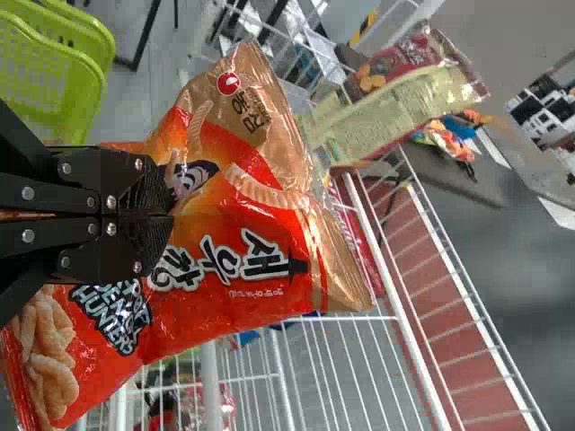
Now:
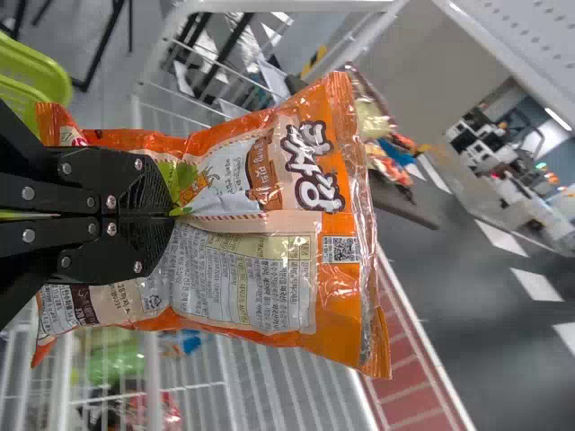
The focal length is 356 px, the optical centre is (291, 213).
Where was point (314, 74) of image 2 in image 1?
[365, 42]
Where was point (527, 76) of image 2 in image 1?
out of view
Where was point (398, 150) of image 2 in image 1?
[459, 123]
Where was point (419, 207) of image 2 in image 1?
[480, 185]
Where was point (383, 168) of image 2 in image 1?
[443, 143]
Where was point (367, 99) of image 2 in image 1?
[450, 63]
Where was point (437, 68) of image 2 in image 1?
[506, 28]
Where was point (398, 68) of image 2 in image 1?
[461, 30]
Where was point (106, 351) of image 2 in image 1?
hidden
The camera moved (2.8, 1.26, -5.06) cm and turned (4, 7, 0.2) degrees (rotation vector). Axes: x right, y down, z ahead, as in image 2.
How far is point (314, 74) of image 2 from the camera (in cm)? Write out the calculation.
In image 1: (365, 42)
Lens distortion: small
Corrected for the turn = (365, 42) rotated by (-4, -7, -0.2) degrees = (318, 74)
Parallax in x = 318 - 314 = 4 px, too small to triangulate
Depth ≈ 210.8 cm
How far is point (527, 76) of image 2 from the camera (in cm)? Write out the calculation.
In image 1: out of view, so can't triangulate
Depth ≈ 35.1 cm
